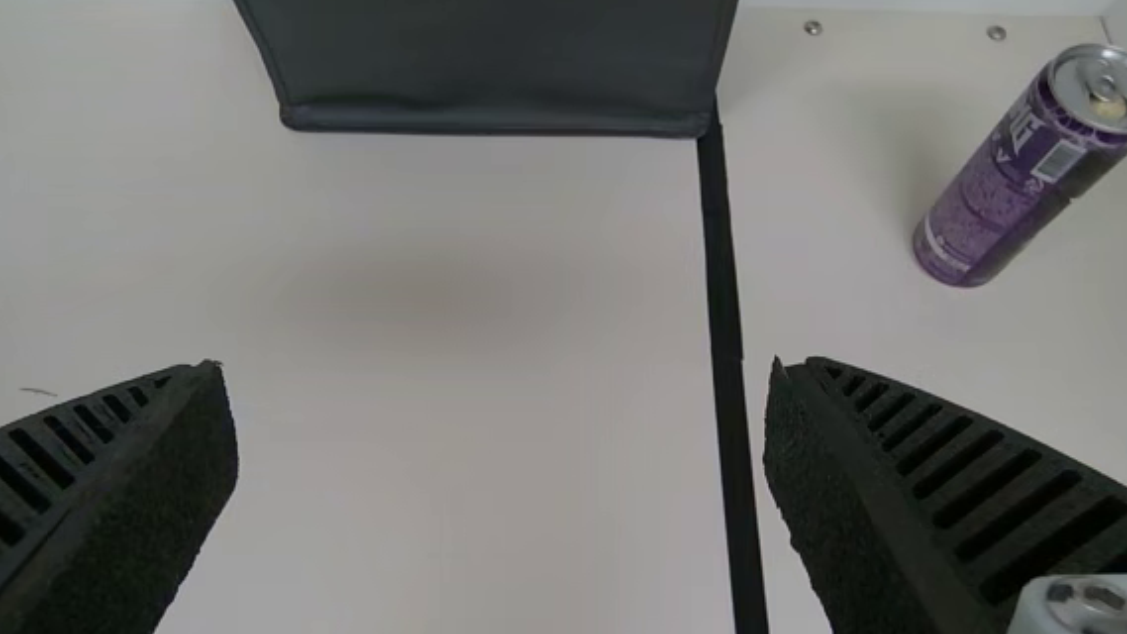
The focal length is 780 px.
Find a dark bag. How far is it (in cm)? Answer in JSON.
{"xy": [498, 24], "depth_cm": 46.4}
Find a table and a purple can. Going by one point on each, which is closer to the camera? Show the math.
Table: at (478, 254), depth ≈ 50.0 cm
Purple can: at (1001, 205), depth ≈ 42.2 cm
Comparison: 42.2 < 50.0
Closer: purple can
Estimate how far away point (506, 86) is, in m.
0.510
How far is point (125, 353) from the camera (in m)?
0.467
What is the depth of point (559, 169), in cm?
52.9
